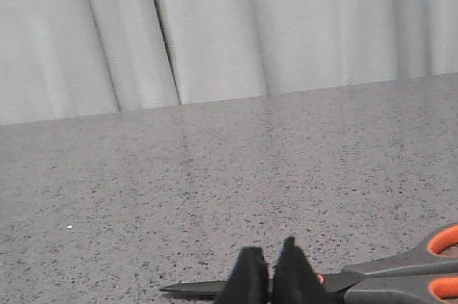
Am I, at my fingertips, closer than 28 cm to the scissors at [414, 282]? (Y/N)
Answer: Y
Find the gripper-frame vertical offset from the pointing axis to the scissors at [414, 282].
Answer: down: 8.0 cm
